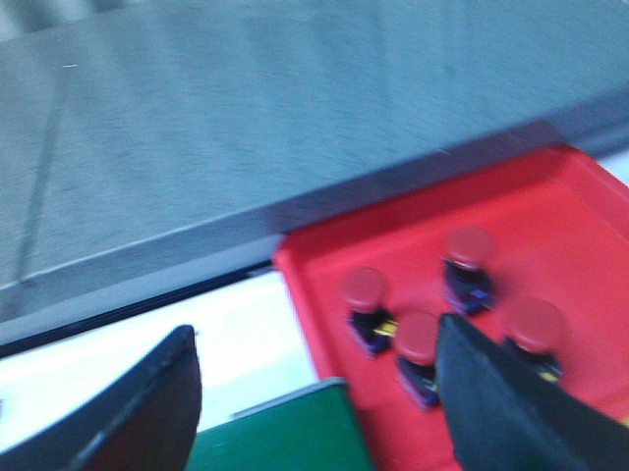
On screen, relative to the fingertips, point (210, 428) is lower.
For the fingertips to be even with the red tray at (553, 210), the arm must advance 35.8 centimetres.
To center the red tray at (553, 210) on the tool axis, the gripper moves 23.2 centimetres right and 8.5 centimetres down.
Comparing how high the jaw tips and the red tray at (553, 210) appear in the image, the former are lower.
